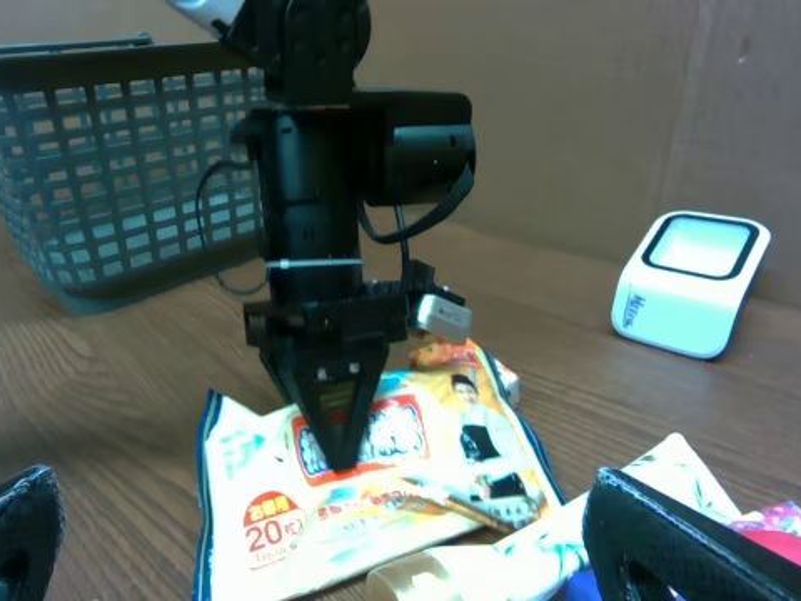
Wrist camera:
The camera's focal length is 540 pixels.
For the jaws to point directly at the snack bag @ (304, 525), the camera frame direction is down.
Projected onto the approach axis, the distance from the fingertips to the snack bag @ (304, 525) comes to 14 cm.
